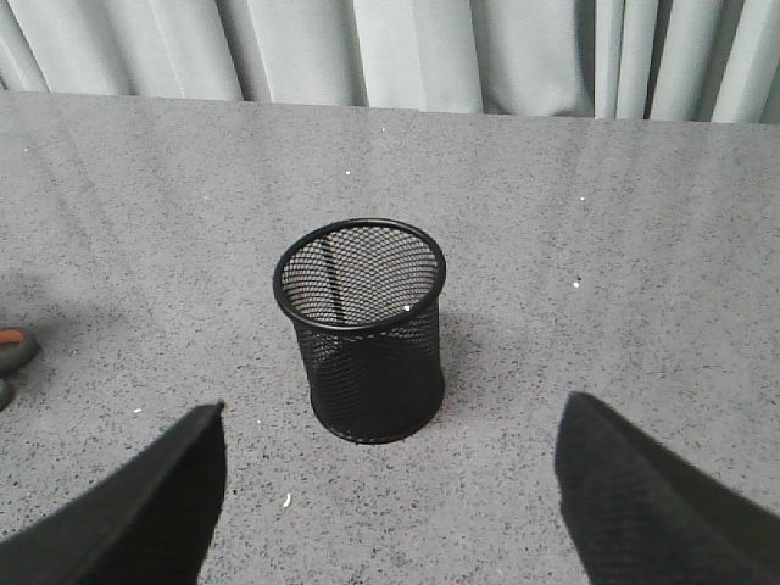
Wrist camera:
Query: Q: lateral offset of the scissors from the end effector's fingertips. Round it.
Result: The left/right gap between the gripper fingers and the scissors measures 0.25 m to the left.
Query: What's the forward offset of the scissors from the fingertips along the tool axis? Round it.
Result: Looking down the gripper's axis, the fingertips are behind the scissors by 0.26 m.
